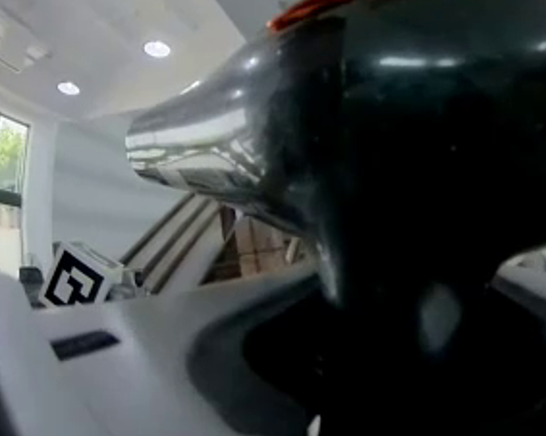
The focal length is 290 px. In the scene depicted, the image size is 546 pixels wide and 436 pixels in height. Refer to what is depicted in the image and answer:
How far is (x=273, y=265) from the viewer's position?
1309 millimetres

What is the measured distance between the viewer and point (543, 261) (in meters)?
1.006

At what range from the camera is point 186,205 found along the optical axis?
10.269 feet

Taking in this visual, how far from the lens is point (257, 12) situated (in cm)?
147.1

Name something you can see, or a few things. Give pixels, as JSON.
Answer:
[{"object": "hair dryer", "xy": [462, 112]}]

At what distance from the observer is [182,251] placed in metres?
2.929
